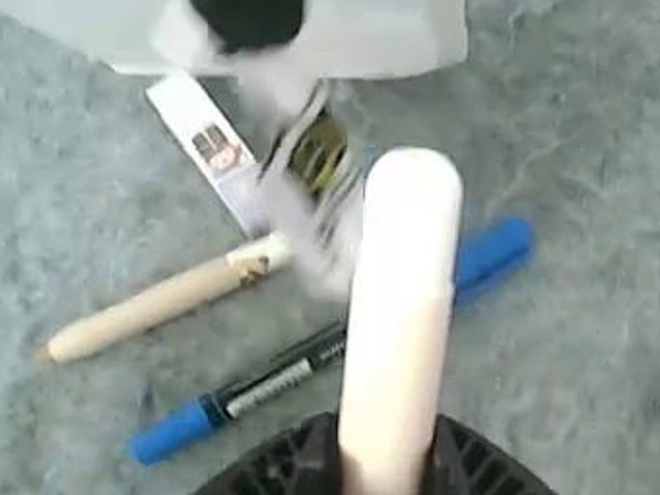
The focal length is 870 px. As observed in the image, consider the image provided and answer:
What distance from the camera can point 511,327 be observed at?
27.8cm

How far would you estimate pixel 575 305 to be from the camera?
0.277 m

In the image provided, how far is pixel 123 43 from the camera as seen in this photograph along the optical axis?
1.009ft

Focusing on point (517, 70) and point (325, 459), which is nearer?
point (325, 459)

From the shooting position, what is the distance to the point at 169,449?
278mm

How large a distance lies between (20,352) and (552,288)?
0.583 ft

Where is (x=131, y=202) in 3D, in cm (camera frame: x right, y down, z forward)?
(-6.8, -1.5, 31.9)

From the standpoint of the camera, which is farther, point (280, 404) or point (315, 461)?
point (280, 404)

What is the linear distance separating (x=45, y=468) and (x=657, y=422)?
0.637ft

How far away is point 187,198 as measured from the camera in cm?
31.5

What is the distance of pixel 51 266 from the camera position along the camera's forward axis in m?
0.316

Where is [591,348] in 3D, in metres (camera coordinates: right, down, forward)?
(0.083, 0.032, 0.271)

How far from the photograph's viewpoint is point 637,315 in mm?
272

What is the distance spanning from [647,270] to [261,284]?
0.128m

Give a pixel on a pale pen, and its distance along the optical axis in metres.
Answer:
(396,274), 0.121 metres

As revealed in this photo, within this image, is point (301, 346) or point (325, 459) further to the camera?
point (301, 346)

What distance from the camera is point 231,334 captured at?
29.3cm

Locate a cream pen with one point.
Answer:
(387, 323)
